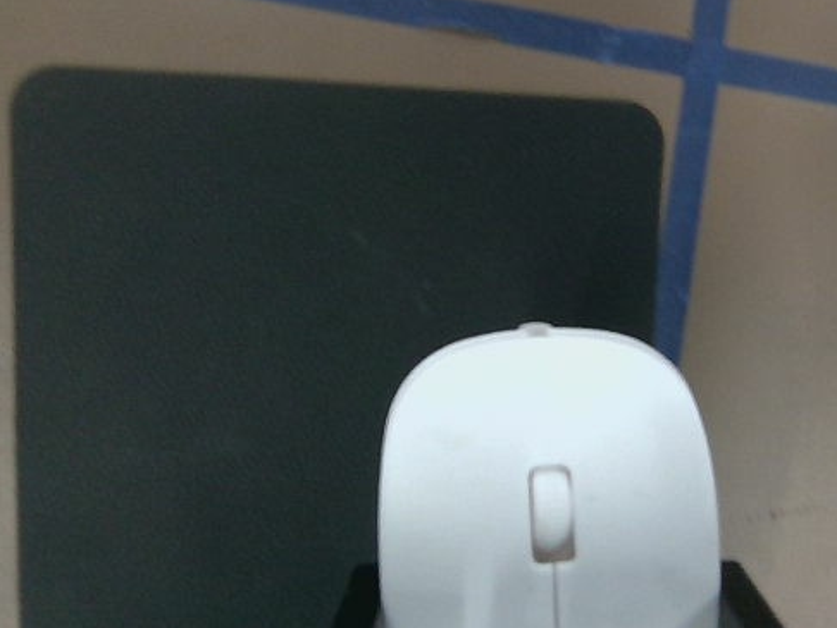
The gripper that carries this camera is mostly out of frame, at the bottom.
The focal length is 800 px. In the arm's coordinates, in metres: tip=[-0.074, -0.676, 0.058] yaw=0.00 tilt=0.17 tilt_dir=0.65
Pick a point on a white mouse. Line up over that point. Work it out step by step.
White mouse: pixel (550, 541)
Going straight down, the gripper lands at: (544, 602)
Error right in the picture ≈ -0.004 m
Error up in the picture ≈ 0.021 m
Picture right, in the arm's axes = (cos(yaw), sin(yaw)) = (cos(0.00), sin(0.00)) = (1.000, 0.000)
Picture up, in the arm's axes = (-sin(yaw), cos(yaw)) = (0.000, 1.000)
Move = error right × picture right + error up × picture up = -0.004 × (1.000, 0.000) + 0.021 × (0.000, 1.000) = (-0.004, 0.021) m
New position = tip + move = (-0.074, -0.676) + (-0.004, 0.021) = (-0.078, -0.655) m
Distance to move = √((-0.004)² + 0.021²) = 0.021 m
Lined up already (within 0.02 m)? 0.021 ≥ 0.02, so no
